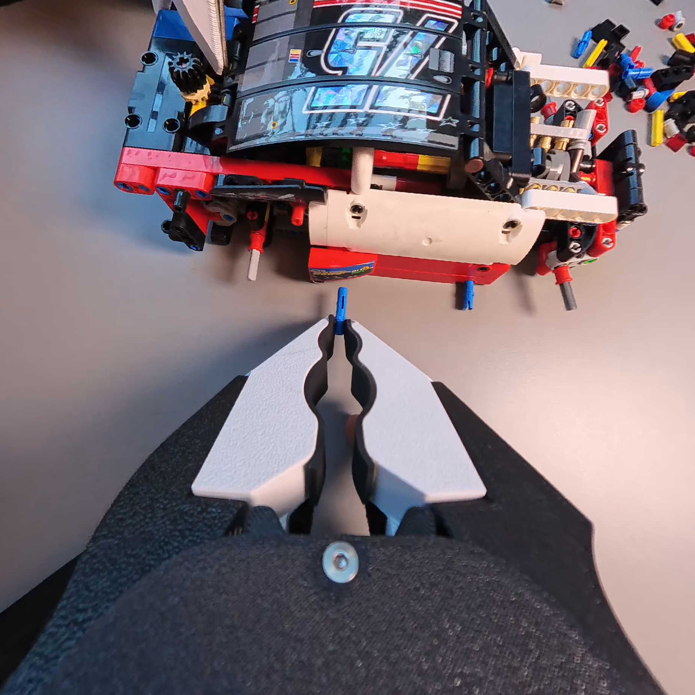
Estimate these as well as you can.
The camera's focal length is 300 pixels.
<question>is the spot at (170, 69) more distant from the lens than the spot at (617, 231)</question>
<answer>no</answer>
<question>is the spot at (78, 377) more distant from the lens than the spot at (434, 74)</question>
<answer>yes</answer>
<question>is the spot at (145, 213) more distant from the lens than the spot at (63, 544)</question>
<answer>yes</answer>
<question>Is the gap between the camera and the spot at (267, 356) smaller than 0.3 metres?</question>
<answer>yes</answer>
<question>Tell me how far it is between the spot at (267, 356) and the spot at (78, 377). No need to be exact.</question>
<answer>That's roughly 0.10 metres.</answer>
